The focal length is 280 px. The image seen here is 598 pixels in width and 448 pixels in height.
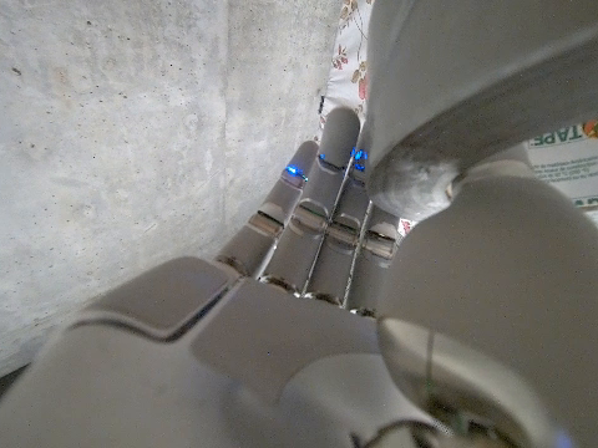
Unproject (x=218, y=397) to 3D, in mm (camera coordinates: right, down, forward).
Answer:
(-14, 29, 52)

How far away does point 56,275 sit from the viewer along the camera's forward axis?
0.819 meters

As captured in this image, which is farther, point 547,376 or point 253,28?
point 253,28

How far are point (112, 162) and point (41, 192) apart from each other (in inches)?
5.40

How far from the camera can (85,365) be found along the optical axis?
0.178 feet

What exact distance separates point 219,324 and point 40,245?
0.888 m

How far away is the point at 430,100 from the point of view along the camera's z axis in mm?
56

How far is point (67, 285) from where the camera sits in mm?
865

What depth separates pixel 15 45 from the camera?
0.492m

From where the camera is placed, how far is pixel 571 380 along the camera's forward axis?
0.119 feet

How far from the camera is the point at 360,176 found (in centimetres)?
12.3

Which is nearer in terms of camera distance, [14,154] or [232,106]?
[14,154]

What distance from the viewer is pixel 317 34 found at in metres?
0.788

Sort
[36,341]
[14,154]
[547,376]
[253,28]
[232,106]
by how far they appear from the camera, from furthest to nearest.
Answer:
1. [36,341]
2. [232,106]
3. [253,28]
4. [14,154]
5. [547,376]

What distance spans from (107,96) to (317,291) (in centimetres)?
67.7

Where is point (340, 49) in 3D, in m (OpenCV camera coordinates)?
(0.104, -0.384, 0.664)

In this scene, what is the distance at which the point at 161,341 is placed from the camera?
5.8cm

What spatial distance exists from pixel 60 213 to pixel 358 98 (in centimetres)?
72.9

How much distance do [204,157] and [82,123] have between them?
0.923 feet

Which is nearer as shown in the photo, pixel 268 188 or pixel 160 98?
pixel 160 98

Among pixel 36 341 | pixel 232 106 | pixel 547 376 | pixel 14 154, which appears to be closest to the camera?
pixel 547 376

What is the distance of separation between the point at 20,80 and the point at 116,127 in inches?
5.86

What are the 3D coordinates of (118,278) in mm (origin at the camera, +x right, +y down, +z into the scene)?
(-565, 163, 967)
